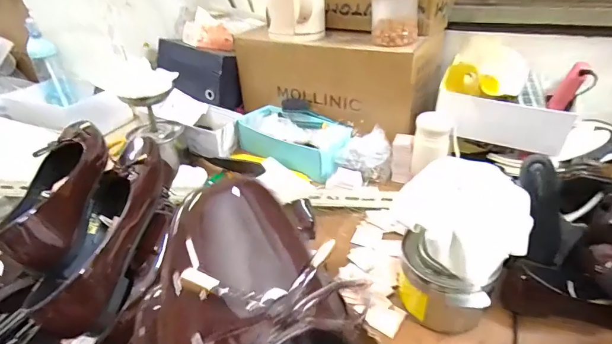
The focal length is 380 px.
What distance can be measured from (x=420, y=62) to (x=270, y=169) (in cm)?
42.8

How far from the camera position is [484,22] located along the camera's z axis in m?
0.963

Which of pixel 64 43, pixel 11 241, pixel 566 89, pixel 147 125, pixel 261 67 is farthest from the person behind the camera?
pixel 64 43

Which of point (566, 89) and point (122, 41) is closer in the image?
point (566, 89)

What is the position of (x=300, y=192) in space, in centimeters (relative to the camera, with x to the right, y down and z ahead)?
(-1.1, 4.4, 82.0)

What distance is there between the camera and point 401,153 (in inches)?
33.90

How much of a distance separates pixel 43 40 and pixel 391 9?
1056 mm

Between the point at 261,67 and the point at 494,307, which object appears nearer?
the point at 494,307

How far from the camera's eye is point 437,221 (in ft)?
1.503

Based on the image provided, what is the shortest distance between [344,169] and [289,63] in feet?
1.308

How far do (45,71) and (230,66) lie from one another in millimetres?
640

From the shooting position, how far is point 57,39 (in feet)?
3.910

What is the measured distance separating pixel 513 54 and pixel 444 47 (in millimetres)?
170

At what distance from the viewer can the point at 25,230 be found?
0.365 metres

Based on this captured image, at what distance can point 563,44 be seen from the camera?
0.894 meters

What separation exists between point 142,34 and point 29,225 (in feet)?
3.198

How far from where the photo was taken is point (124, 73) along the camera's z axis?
1.158m

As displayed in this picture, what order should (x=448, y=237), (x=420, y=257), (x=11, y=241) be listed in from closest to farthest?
(x=11, y=241) → (x=448, y=237) → (x=420, y=257)

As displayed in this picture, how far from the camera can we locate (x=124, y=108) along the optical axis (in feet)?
3.956

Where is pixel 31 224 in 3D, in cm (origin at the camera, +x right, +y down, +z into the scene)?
(-26.3, 5.0, 36.6)

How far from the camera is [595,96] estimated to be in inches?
37.35

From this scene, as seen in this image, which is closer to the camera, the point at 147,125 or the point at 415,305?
the point at 415,305

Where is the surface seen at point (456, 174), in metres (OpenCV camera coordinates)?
(0.196, 0.003, 0.494)
